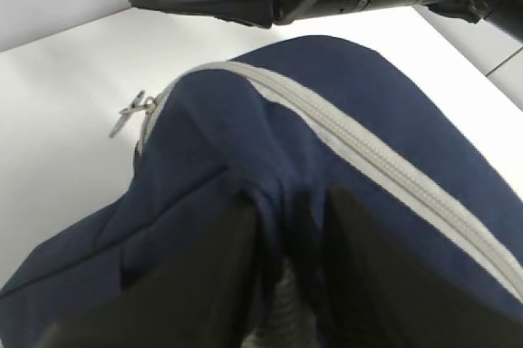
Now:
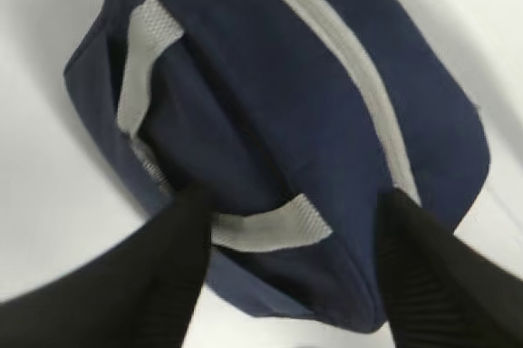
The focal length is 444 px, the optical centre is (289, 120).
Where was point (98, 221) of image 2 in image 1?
out of view
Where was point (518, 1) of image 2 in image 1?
[472, 113]
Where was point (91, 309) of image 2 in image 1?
on the gripper
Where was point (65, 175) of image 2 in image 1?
out of view
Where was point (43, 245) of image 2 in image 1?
out of view
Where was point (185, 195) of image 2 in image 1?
on the gripper
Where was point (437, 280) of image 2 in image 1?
on the gripper
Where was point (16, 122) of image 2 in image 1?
out of view
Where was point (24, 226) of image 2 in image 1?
out of view
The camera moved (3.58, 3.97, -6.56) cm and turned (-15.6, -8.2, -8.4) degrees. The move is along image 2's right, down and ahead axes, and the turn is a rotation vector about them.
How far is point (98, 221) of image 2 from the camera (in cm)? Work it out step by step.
Same point in image 1: out of view, so can't triangulate
Depth by eye: about 34.2 cm
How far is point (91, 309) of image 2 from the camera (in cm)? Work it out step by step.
Same point in image 1: it moves with the camera, so can't triangulate
Depth by eye: about 6.1 cm
